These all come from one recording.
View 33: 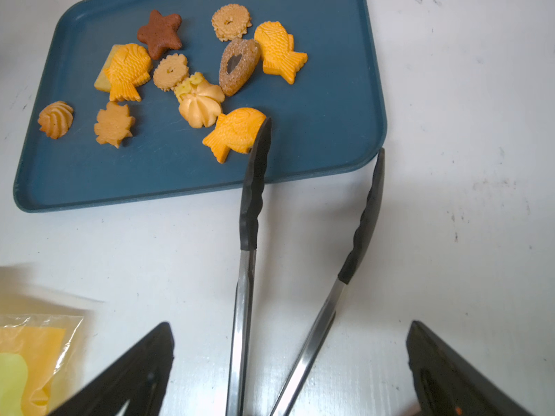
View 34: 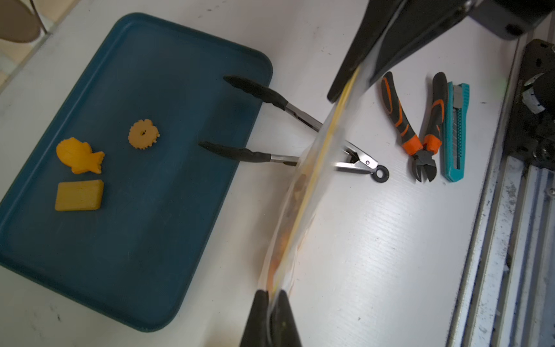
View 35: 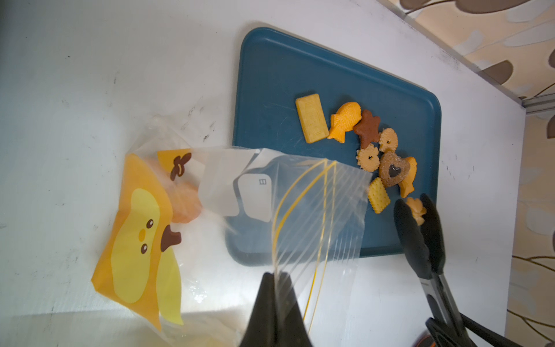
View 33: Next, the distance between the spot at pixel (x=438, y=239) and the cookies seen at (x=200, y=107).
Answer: Going straight from the spot at pixel (x=438, y=239) to the cookies seen at (x=200, y=107) covers 9.1 in.
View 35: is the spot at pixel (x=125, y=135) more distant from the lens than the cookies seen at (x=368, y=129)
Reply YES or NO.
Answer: NO
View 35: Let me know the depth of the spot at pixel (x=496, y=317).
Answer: Looking through the camera, the spot at pixel (x=496, y=317) is about 18.5 in away.
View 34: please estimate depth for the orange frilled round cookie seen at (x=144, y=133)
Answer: The estimated depth of the orange frilled round cookie seen at (x=144, y=133) from the camera is 12.0 in.
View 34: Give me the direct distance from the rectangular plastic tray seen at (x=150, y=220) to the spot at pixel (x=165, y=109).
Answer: Straight-line distance, the rectangular plastic tray seen at (x=150, y=220) to the spot at pixel (x=165, y=109): 6.0 in.
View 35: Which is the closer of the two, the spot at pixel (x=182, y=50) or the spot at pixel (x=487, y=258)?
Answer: The nearer to the camera, of the spot at pixel (x=182, y=50) and the spot at pixel (x=487, y=258), is the spot at pixel (x=182, y=50).
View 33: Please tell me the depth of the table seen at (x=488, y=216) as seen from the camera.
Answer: From where the picture was taken, the table seen at (x=488, y=216) is about 6.4 in away.
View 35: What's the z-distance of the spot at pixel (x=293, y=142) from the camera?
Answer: The distance between the camera and the spot at pixel (x=293, y=142) comes out to 10.0 in.
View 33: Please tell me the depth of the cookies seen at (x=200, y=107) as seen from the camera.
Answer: From the lens, the cookies seen at (x=200, y=107) are about 8.9 in away.
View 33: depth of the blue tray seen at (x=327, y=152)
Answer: The blue tray seen at (x=327, y=152) has a depth from the camera of 7.9 in.
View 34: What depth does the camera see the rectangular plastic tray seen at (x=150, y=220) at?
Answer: The distance from the camera to the rectangular plastic tray seen at (x=150, y=220) is 10.8 in.
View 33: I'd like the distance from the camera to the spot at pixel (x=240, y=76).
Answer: Measured from the camera, the spot at pixel (x=240, y=76) is 9.0 in away.
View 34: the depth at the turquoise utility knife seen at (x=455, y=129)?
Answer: The estimated depth of the turquoise utility knife seen at (x=455, y=129) from the camera is 12.5 in.
